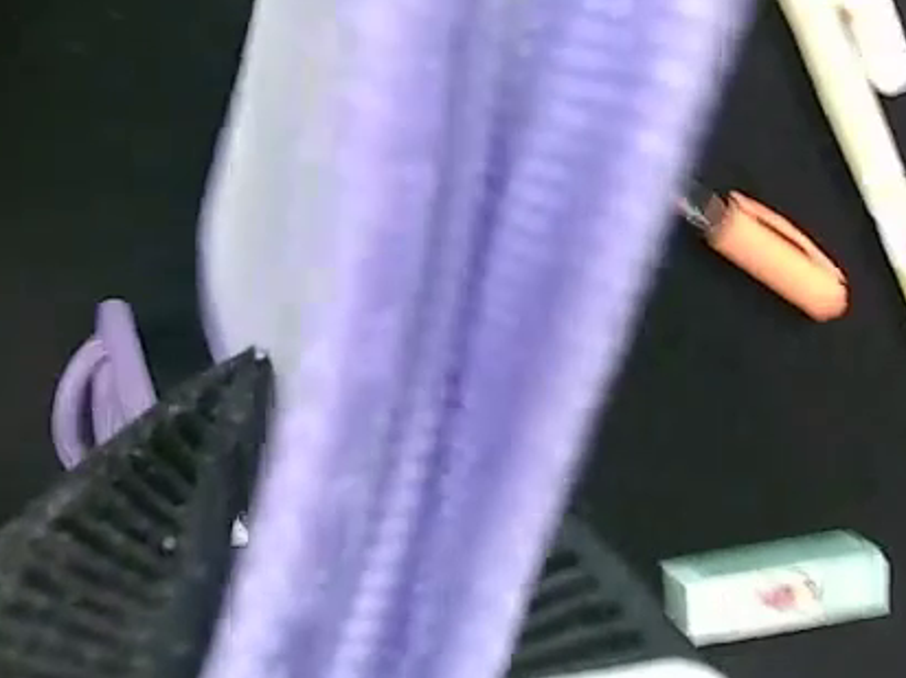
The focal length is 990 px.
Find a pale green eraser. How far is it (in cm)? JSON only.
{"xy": [817, 580], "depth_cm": 27.9}
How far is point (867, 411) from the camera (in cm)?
28.6
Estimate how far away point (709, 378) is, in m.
0.28
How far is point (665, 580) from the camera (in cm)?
28.4
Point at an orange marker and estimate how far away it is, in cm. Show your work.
Position in the image: (749, 233)
Edge pixels: (688, 191), (846, 302)
Apparent size = sqrt((846 - 688)^2 + (302 - 191)^2) = 193 px
Physical size: about 5.6 cm
Distance from the camera = focal length * physical size / apparent size = 990 * 5.6 / 193 = 28.7 cm
